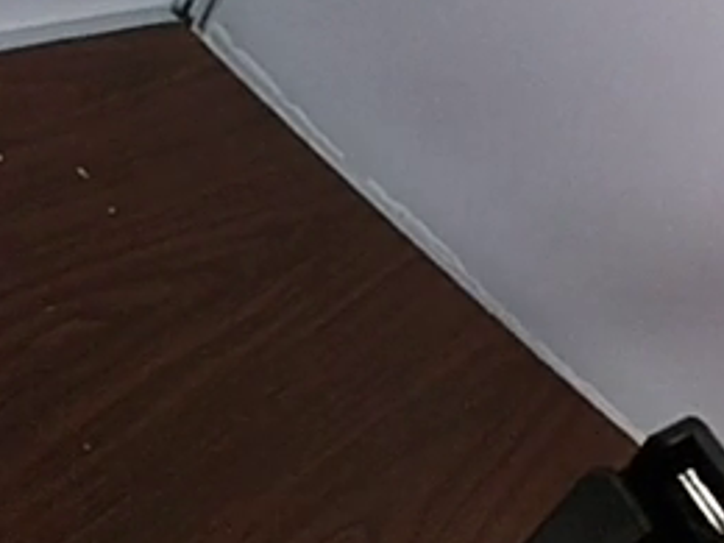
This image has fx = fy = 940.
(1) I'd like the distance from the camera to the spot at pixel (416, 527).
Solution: Approximately 21.4 in.
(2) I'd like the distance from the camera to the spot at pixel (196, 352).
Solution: Approximately 21.9 in.
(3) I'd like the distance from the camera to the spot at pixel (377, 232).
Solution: Approximately 28.8 in.
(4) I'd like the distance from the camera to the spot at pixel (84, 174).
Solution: Approximately 24.1 in.
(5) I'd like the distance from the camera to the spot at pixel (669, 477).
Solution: Approximately 8.1 in.
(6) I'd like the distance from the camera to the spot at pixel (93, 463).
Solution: Approximately 18.4 in.
